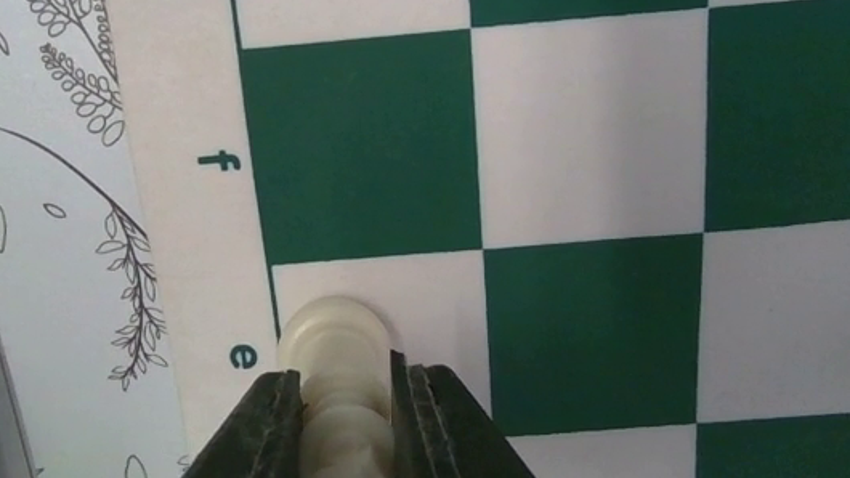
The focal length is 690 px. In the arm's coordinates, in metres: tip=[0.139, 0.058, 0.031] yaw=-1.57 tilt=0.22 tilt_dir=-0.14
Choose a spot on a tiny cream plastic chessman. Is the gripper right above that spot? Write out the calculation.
Tiny cream plastic chessman: pixel (335, 340)
Going straight down, the gripper lands at: (360, 408)
Error right in the picture: about -0.004 m
Error up in the picture: about 0.000 m
Picture right, in the arm's axes = (cos(yaw), sin(yaw)) = (cos(-1.57), sin(-1.57)) = (0.001, -1.000)
Picture up, in the arm's axes = (-sin(yaw), cos(yaw)) = (1.000, 0.001)
Move = error right * picture right + error up * picture up = -0.004 * (0.001, -1.000) + 0.000 * (1.000, 0.001) = (0.000, 0.004) m
Goal = tip + move = (0.139, 0.058) + (0.000, 0.004) = (0.139, 0.062) m
Distance to move = sqrt(0.000^2 + 0.004^2) = 0.004 m
Lined up (within 0.02 m)? 0.004 < 0.02, so yes
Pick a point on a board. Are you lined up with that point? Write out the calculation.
Board: pixel (566, 29)
Going straight down, the gripper lands at: (360, 408)
Error right in the picture: about 0.033 m
Error up in the picture: about 0.050 m
Picture right, in the arm's axes = (cos(yaw), sin(yaw)) = (cos(-1.57), sin(-1.57)) = (0.001, -1.000)
Picture up, in the arm's axes = (-sin(yaw), cos(yaw)) = (1.000, 0.001)
Move = error right * picture right + error up * picture up = 0.033 * (0.001, -1.000) + 0.050 * (1.000, 0.001) = (0.050, -0.033) m
Goal = tip + move = (0.139, 0.058) + (0.050, -0.033) = (0.189, 0.025) m
Distance to move = sqrt(0.050^2 + (-0.033)^2) = 0.060 m
Lined up (within 0.02 m)? 0.060 >= 0.02, so no
